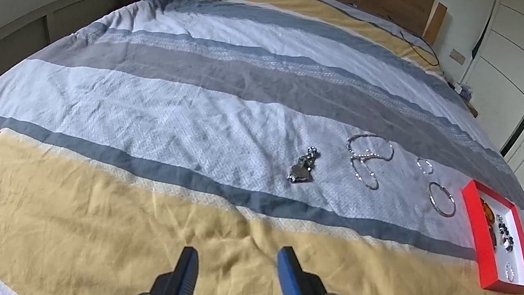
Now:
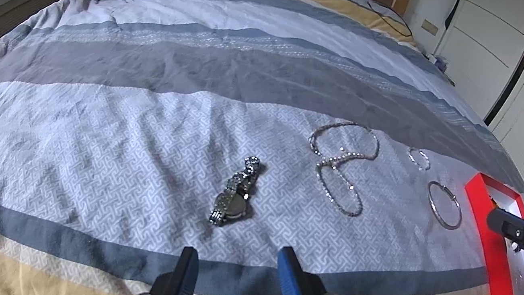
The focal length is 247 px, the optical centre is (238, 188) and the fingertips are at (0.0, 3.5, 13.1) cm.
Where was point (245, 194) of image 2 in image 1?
[308, 167]
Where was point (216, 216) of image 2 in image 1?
[292, 177]
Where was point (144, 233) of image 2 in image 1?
[251, 180]
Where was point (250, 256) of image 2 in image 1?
[312, 201]
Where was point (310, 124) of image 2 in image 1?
[347, 133]
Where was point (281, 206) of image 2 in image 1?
[329, 177]
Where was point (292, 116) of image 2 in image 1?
[335, 126]
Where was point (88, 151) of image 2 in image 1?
[203, 130]
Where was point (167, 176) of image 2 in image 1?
[262, 151]
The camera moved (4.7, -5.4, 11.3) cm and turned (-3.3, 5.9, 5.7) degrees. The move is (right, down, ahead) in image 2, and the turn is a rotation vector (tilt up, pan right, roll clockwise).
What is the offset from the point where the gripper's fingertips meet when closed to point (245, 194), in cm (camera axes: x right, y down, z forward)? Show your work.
Match in image 1: (308, 167)
Lens distortion: small
Without the rotation = (308, 167) rotated by (3.3, -5.9, -5.7) degrees = (279, 148)
Disparity in y = 148 - 194 = -46 px
Pixels from centre = 148 - 188 = -40 px
Depth = (focal length × move down - pixels from centre × move ahead) / disparity = (247 × (-5.4) - (-40) × 11.3) / (-46) = (-1333.8 - (-452)) / (-46) = -881.8 / (-46) = 19.2 cm
Right of the camera = (x - centre x) × depth / focal length = (245 - 238) × 19.2 / 247 = 0.5 cm
Down from the camera = (y - centre y) × depth / focal length = (194 - 188) × 19.2 / 247 = 0.5 cm
From the fingertips = (right, down, depth) - fingertips = (0.5, 0.5, 19.2) - (0.0, 3.5, 13.1) = (0.5, -3.0, 6.1) cm
Between the fingers? no
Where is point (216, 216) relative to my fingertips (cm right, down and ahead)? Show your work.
Match in image 1: (292, 177)
Lens distortion: small
Without the rotation = (292, 177) rotated by (3.3, -5.9, -5.7) degrees = (264, 159)
Disparity in y = 159 - 216 = -57 px
Pixels from centre = 159 - 188 = -29 px
Depth = (focal length × move down - pixels from centre × move ahead) / disparity = (247 × (-5.4) - (-29) × 11.3) / (-57) = (-1333.8 - (-327.7)) / (-57) = -1006.1 / (-57) = 17.7 cm
Right of the camera = (x - centre x) × depth / focal length = (216 - 238) × 17.7 / 247 = -1.6 cm
Down from the camera = (y - centre y) × depth / focal length = (216 - 188) × 17.7 / 247 = 2.0 cm
From the fingertips = (right, down, depth) - fingertips = (-1.6, 2.0, 17.7) - (0.0, 3.5, 13.1) = (-1.6, -1.5, 4.6) cm
Between the fingers? no
